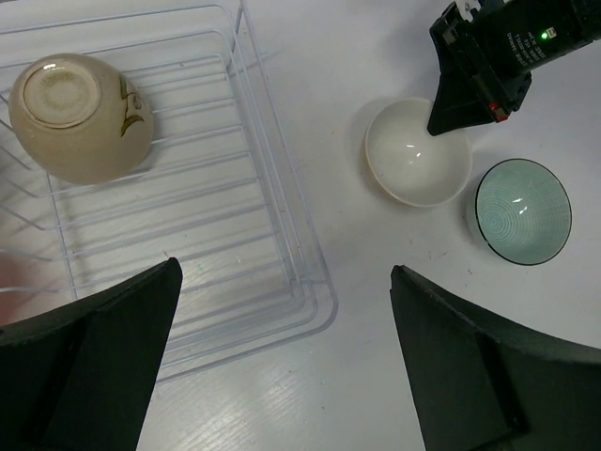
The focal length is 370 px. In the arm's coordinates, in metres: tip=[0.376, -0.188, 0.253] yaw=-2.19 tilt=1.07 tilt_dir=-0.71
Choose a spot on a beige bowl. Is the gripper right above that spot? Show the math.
Beige bowl: pixel (82, 121)
Spot straight below the gripper: (257, 286)
Error right in the image: about -0.147 m
Error up in the image: about 0.125 m
Image right, in the arm's axes = (cos(yaw), sin(yaw)) = (cos(-2.19), sin(-2.19)) = (-0.580, -0.814)
Image up, in the arm's axes = (-sin(yaw), cos(yaw)) = (0.814, -0.580)
Move = error right * image right + error up * image up = -0.147 * (-0.580, -0.814) + 0.125 * (0.814, -0.580) = (0.187, 0.047) m
Target = tip + move = (0.376, -0.188) + (0.187, 0.047) = (0.563, -0.141) m
Length of the move = sqrt(0.187^2 + 0.047^2) = 0.193 m
Lined up (within 0.02 m)? 0.193 >= 0.02, so no
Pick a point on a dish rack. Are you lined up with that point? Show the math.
Dish rack: pixel (213, 201)
Spot straight below the gripper: (257, 286)
Error right in the image: about -0.049 m
Error up in the image: about 0.087 m
Image right, in the arm's axes = (cos(yaw), sin(yaw)) = (cos(-2.19), sin(-2.19)) = (-0.580, -0.814)
Image up, in the arm's axes = (-sin(yaw), cos(yaw)) = (0.814, -0.580)
Move = error right * image right + error up * image up = -0.049 * (-0.580, -0.814) + 0.087 * (0.814, -0.580) = (0.099, -0.011) m
Target = tip + move = (0.376, -0.188) + (0.099, -0.011) = (0.475, -0.199) m
Length of the move = sqrt(0.099^2 + (-0.011)^2) = 0.100 m
Lined up (within 0.02 m)? 0.100 >= 0.02, so no
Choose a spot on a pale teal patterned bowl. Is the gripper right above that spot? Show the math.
Pale teal patterned bowl: pixel (522, 202)
Spot straight below the gripper: (257, 286)
Error right in the image: about 0.294 m
Error up in the image: about 0.097 m
Image right, in the arm's axes = (cos(yaw), sin(yaw)) = (cos(-2.19), sin(-2.19)) = (-0.580, -0.814)
Image up, in the arm's axes = (-sin(yaw), cos(yaw)) = (0.814, -0.580)
Move = error right * image right + error up * image up = 0.294 * (-0.580, -0.814) + 0.097 * (0.814, -0.580) = (-0.092, -0.296) m
Target = tip + move = (0.376, -0.188) + (-0.092, -0.296) = (0.284, -0.484) m
Length of the move = sqrt((-0.092)^2 + (-0.296)^2) = 0.310 m
Lined up (within 0.02 m)? 0.310 >= 0.02, so no
